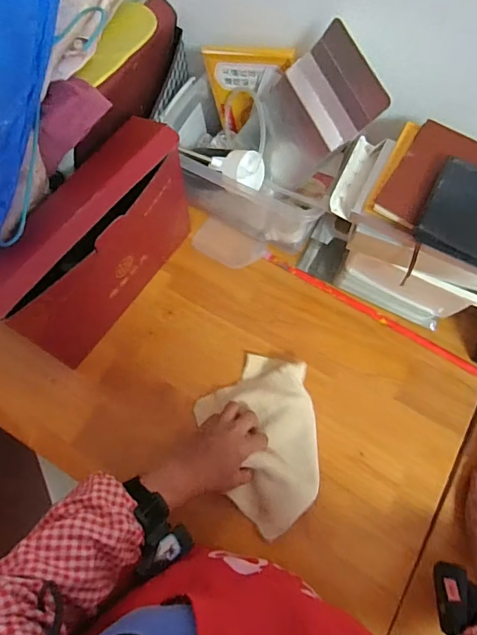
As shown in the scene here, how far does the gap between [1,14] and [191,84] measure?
0.920 feet

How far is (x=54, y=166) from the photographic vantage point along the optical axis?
0.538 m

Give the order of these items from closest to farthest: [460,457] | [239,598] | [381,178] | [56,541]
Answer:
[239,598] < [56,541] < [381,178] < [460,457]

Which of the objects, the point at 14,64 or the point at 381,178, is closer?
the point at 14,64

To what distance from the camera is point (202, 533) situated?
24.97 inches

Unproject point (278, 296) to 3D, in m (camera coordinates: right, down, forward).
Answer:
(0.065, -0.035, 0.719)

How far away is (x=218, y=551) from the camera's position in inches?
21.16

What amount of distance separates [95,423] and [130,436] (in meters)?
0.058

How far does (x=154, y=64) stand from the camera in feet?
2.112

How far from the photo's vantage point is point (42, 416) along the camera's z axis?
26.50 inches

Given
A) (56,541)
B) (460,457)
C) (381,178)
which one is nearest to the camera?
(56,541)

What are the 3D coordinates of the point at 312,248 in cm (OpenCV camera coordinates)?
(15.0, -14.1, 90.1)

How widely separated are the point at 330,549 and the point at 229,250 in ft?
1.529

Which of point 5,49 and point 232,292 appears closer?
point 5,49

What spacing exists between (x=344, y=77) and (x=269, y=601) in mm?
554

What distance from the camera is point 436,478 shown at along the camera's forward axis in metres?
0.640

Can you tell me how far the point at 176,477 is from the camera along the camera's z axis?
1.824 ft

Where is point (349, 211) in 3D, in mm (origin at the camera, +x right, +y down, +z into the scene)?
(142, -137, 568)

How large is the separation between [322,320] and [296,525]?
293mm

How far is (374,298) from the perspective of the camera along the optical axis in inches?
29.69

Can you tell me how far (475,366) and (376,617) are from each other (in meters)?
0.371

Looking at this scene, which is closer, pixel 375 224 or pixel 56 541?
pixel 56 541

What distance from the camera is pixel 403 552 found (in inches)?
23.99
